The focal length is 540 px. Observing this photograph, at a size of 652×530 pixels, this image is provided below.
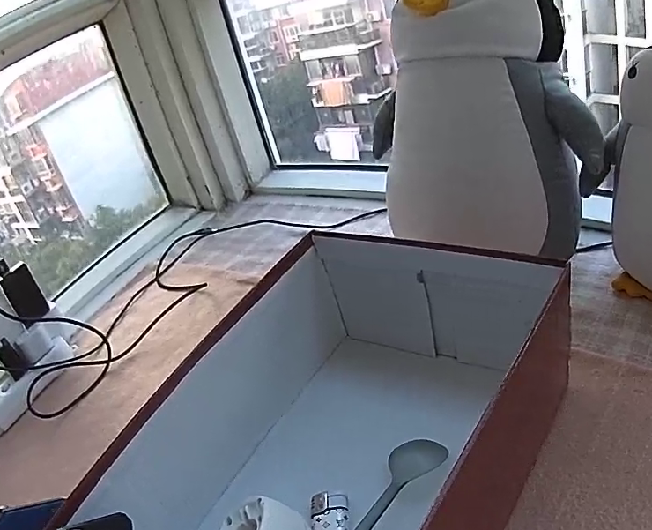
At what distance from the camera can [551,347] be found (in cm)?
27.4

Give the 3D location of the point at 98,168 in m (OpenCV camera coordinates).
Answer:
(-0.314, -0.148, 0.702)

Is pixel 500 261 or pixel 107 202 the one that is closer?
pixel 500 261

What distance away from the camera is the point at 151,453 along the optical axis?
29.7 cm

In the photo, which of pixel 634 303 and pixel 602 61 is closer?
pixel 634 303

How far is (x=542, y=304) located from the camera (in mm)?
310

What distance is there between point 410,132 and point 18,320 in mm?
457

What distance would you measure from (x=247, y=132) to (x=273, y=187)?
0.089 meters

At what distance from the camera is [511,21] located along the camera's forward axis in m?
0.367

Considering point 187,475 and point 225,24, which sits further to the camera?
point 225,24

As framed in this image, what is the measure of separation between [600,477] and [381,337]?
20.1 cm

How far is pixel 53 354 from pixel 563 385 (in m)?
0.522

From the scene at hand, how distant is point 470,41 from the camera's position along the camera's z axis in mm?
380

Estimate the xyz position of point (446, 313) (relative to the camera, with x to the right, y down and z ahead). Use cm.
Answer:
(8.3, 3.3, 36.9)

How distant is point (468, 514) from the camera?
21.0 cm

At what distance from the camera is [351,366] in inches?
16.36

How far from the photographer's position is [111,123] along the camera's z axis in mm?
703

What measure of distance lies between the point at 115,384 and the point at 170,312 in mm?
106

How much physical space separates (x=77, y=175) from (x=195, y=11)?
0.836 feet

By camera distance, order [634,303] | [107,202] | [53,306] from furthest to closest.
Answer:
1. [107,202]
2. [53,306]
3. [634,303]

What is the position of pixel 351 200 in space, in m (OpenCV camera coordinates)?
(0.029, -0.080, 0.676)

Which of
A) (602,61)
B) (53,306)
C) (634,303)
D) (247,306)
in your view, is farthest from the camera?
(53,306)

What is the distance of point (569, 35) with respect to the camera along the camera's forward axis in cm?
43.9
